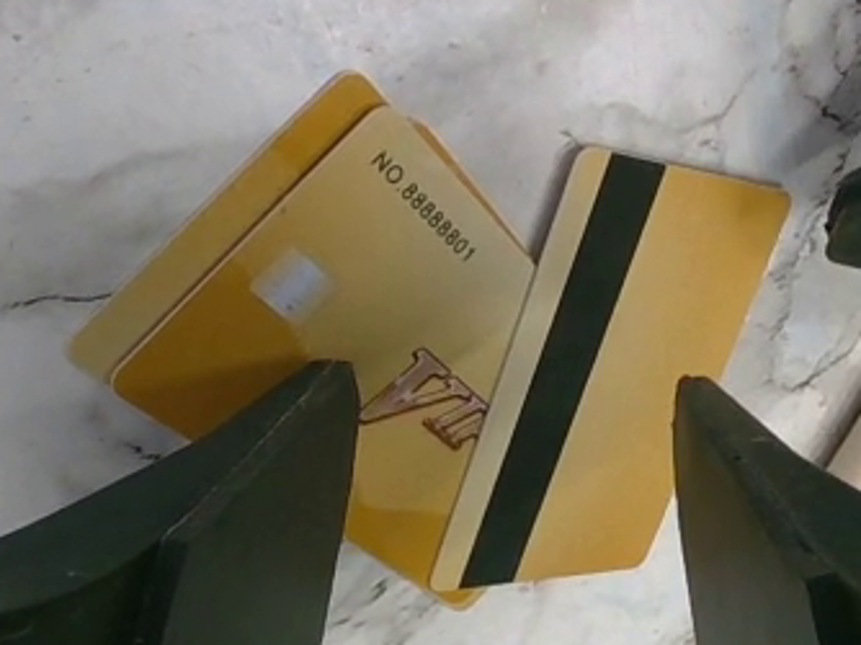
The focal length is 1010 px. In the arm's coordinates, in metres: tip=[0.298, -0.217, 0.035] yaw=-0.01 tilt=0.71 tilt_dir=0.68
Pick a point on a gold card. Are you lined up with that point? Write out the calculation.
Gold card: pixel (658, 248)
Spot straight below the gripper: (446, 349)
Error right in the image ≈ 0.044 m
Error up in the image ≈ 0.006 m
Image right, in the arm's axes = (cos(yaw), sin(yaw)) = (cos(-0.01), sin(-0.01)) = (1.000, -0.010)
Image up, in the arm's axes = (-sin(yaw), cos(yaw)) = (0.010, 1.000)
Move = error right * image right + error up * image up = 0.044 * (1.000, -0.010) + 0.006 * (0.010, 1.000) = (0.044, 0.006) m
New position = tip + move = (0.298, -0.217) + (0.044, 0.006) = (0.342, -0.211) m
Distance to move = sqrt(0.044^2 + 0.006^2) = 0.044 m
Lined up (within 0.02 m)? 0.044 >= 0.02, so no
